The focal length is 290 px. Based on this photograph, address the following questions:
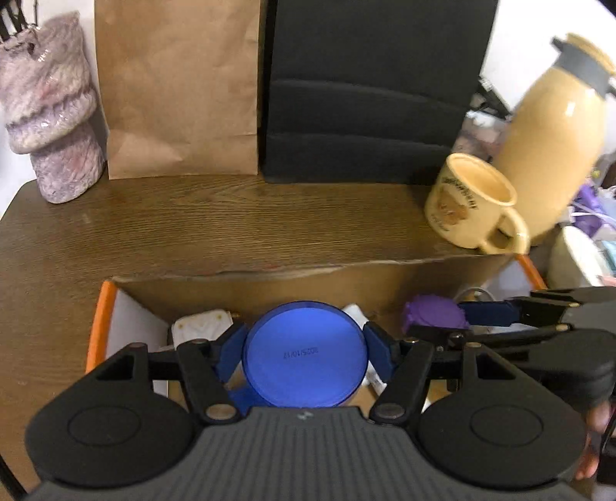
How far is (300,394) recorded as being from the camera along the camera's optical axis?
0.126m

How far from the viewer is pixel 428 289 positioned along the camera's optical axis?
22.0cm

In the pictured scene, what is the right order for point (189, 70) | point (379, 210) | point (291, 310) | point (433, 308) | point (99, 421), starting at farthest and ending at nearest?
point (379, 210) → point (189, 70) → point (433, 308) → point (291, 310) → point (99, 421)

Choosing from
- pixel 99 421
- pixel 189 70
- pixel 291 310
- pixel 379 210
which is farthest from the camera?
pixel 379 210

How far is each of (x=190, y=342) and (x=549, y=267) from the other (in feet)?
1.380

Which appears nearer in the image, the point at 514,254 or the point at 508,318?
the point at 508,318

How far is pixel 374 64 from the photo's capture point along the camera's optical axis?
0.244 meters

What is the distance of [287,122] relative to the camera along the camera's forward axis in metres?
0.284

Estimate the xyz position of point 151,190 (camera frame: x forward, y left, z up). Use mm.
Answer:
(304, 187, 80)

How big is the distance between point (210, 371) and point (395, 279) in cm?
15.4

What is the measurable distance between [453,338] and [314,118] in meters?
0.254

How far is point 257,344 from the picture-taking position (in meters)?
0.141

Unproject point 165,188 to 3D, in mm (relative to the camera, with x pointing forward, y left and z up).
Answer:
(308, 169, 82)

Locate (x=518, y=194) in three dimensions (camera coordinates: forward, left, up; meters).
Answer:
(0.297, -0.280, 0.083)

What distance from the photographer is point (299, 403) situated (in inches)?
4.86

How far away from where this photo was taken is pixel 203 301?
0.585 ft

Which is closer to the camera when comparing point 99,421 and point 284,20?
point 99,421

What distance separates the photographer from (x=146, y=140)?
0.292m

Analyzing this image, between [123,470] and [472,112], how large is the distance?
1.444ft

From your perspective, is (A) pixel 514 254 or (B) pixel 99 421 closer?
(B) pixel 99 421

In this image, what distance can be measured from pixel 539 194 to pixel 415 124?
190 millimetres

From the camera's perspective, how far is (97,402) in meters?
0.051

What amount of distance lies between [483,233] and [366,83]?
21.0cm
